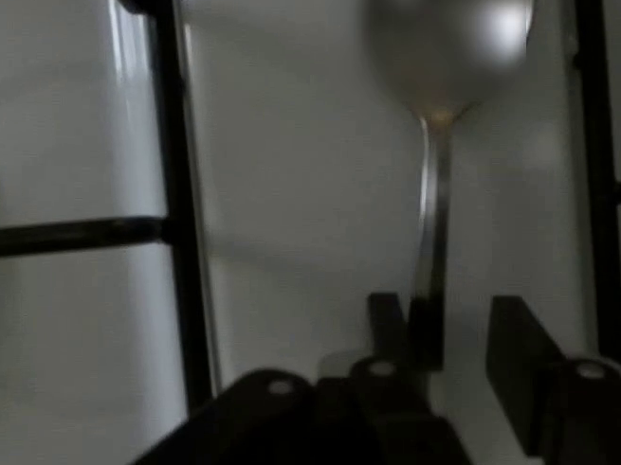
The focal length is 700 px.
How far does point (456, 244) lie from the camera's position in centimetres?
17.7

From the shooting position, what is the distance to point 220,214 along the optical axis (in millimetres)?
171

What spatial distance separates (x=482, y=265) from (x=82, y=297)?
0.347 feet

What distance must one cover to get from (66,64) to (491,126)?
0.112 meters

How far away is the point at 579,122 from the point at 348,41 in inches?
2.53

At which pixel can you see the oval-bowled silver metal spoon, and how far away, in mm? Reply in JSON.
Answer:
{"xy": [438, 101], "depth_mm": 172}

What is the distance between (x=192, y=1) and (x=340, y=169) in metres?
0.054

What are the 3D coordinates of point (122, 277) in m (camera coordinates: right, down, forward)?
(-0.050, 0.012, 0.186)

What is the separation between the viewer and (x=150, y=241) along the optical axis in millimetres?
150

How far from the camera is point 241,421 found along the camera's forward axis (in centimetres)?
10.8

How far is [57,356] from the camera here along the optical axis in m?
0.186

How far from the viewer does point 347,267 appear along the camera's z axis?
6.86 inches

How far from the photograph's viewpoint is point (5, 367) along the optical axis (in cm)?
18.5

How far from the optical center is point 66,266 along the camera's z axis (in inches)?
7.35

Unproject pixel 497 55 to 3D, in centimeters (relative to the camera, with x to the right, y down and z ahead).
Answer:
(4.5, -4.3, 17.1)
